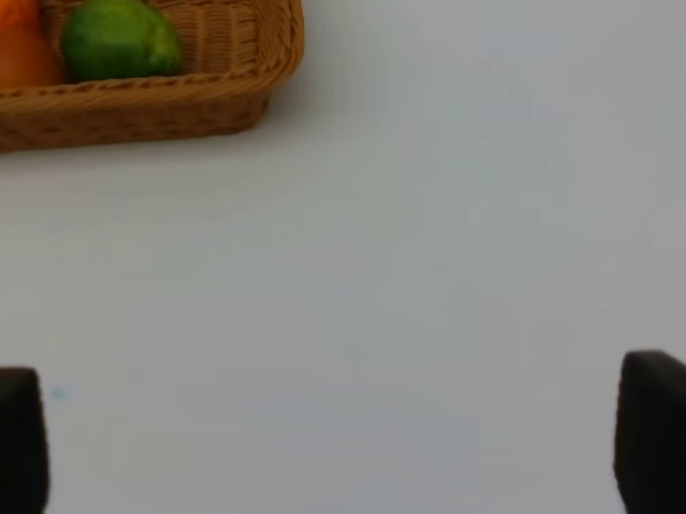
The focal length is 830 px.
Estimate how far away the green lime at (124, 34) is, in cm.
55.1
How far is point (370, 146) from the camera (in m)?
0.56
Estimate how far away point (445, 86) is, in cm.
59.5
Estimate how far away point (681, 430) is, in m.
0.10
